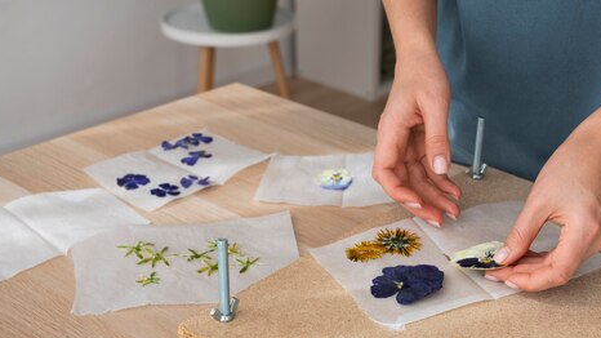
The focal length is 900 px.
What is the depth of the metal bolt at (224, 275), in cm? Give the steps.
Edges: (227, 240), (220, 322)
Physical size ≈ 7.9 cm
Apparent size = √((227 − 220)² + (322 − 240)²) = 82 px
Distance = focal length × physical size ÷ apparent size = 900 × 7.9 ÷ 82 = 86.7 cm
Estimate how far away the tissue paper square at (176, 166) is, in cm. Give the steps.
Edges: (85, 172), (268, 154)
Physical size ≈ 25.6 cm
Apparent size = √((268 − 85)² + (172 − 154)²) = 184 px
Distance = focal length × physical size ÷ apparent size = 900 × 25.6 ÷ 184 = 125.2 cm
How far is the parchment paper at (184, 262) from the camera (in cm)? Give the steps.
Edges: (73, 272), (299, 251)
Physical size ≈ 25.8 cm
Apparent size = √((299 − 73)² + (272 − 251)²) = 227 px
Distance = focal length × physical size ÷ apparent size = 900 × 25.8 ÷ 227 = 102.3 cm
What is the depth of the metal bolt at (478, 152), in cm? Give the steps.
Edges: (484, 119), (475, 179)
Physical size ≈ 7.9 cm
Apparent size = √((484 − 475)² + (179 − 119)²) = 61 px
Distance = focal length × physical size ÷ apparent size = 900 × 7.9 ÷ 61 = 116.6 cm
